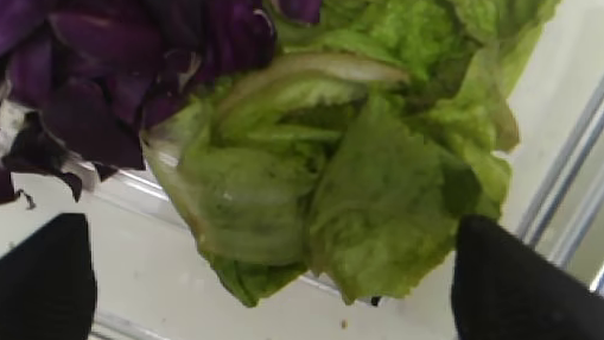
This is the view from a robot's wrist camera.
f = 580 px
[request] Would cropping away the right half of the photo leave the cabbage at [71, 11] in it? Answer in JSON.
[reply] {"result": "yes"}
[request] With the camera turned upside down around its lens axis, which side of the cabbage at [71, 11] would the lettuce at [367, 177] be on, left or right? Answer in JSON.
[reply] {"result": "left"}
